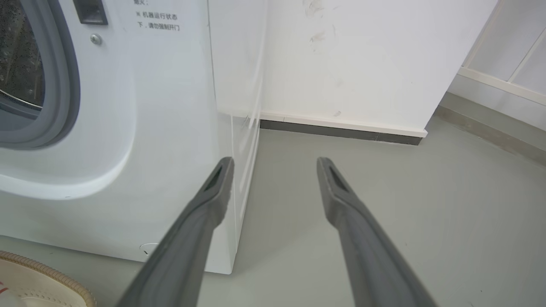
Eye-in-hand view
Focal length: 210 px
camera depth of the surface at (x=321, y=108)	827 mm
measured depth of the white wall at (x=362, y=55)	693 mm
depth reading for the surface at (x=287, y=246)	518 mm
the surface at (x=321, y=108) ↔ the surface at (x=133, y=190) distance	707 mm
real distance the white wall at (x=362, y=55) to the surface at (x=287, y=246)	640 mm
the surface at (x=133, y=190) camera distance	268 mm
